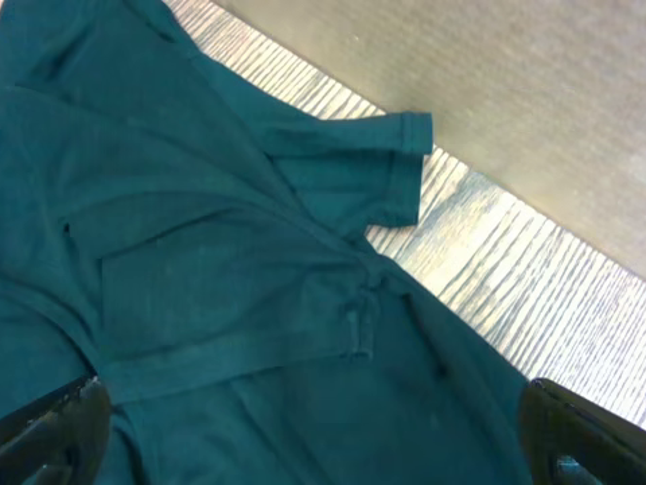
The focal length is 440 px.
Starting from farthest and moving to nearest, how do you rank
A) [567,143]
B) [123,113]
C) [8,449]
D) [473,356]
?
[123,113], [473,356], [567,143], [8,449]

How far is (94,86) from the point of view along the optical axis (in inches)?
11.03

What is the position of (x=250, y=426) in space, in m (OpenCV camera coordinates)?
(-0.039, 0.100, 0.236)

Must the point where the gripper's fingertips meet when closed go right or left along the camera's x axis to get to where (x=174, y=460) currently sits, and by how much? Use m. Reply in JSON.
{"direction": "left", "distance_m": 0.077}

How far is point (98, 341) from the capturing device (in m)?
0.246

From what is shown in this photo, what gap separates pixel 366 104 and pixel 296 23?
0.229 ft

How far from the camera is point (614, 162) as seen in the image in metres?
0.217

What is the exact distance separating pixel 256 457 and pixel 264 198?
143 mm

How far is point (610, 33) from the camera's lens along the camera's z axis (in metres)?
0.169

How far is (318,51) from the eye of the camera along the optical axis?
29.3 centimetres

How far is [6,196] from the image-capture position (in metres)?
0.265

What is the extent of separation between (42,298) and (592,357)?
1.065 ft

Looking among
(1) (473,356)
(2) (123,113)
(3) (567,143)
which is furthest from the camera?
(2) (123,113)

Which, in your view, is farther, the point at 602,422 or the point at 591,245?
the point at 591,245

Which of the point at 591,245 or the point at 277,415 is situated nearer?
the point at 277,415

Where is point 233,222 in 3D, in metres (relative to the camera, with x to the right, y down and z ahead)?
(-0.052, -0.011, 0.254)

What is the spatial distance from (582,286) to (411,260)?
0.106m

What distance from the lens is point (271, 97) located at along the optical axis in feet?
0.955

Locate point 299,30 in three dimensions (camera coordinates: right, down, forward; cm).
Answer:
(-1.6, -14.1, 28.8)

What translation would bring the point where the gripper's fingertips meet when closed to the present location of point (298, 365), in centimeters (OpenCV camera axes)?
(-1.1, 3.4, 14.6)

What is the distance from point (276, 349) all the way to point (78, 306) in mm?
119

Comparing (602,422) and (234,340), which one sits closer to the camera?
(602,422)

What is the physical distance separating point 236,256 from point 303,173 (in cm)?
6.7

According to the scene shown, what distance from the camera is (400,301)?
0.825 ft

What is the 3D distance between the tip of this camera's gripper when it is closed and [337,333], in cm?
15.1

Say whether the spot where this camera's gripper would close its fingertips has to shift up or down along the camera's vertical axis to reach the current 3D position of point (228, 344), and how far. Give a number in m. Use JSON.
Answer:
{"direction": "down", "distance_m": 0.022}

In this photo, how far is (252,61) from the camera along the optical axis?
0.309 meters
